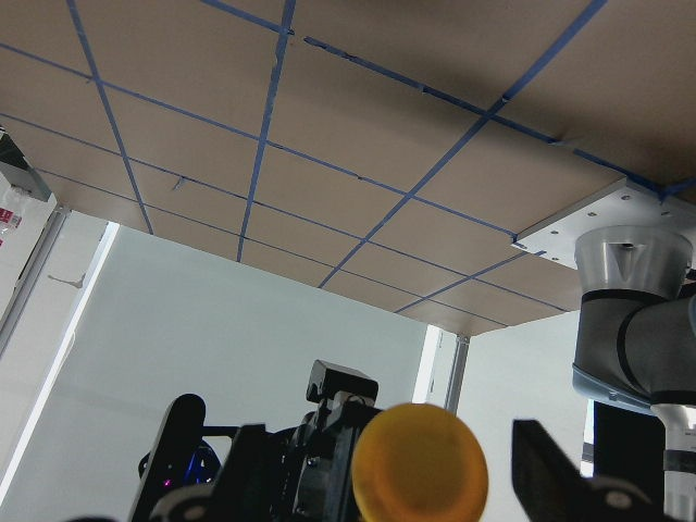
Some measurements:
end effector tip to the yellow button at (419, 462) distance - 1.9 centimeters.
